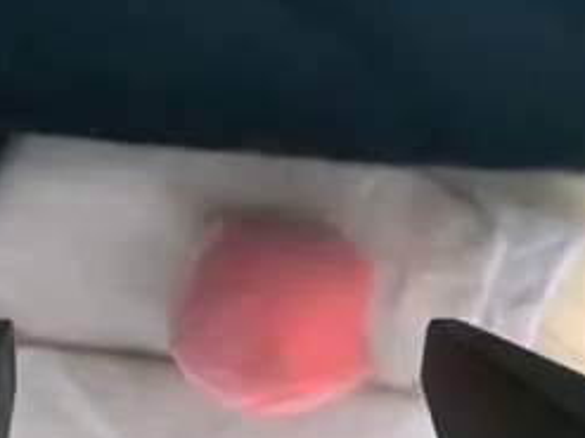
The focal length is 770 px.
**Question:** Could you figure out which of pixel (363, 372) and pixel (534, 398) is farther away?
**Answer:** pixel (363, 372)

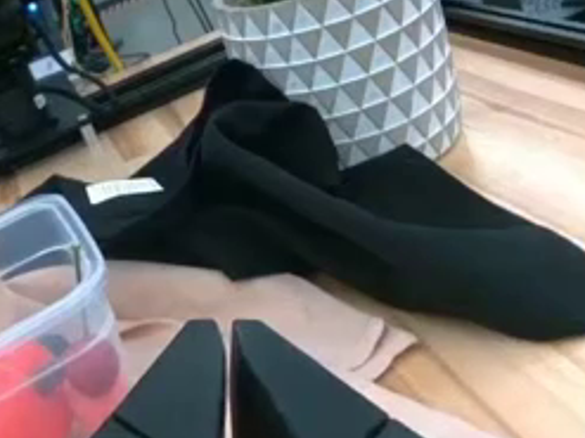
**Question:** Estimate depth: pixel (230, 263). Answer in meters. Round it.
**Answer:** approximately 0.41 m

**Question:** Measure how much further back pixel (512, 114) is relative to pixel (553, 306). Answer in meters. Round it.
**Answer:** approximately 0.17 m

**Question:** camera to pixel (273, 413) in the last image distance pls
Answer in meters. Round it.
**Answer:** approximately 0.08 m

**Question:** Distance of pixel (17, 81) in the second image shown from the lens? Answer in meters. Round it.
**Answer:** approximately 0.69 m

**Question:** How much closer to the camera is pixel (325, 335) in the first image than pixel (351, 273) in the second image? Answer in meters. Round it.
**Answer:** 0.27 m

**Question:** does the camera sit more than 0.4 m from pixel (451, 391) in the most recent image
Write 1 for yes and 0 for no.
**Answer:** 0

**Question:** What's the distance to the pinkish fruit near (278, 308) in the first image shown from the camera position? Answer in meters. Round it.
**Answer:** approximately 0.11 m

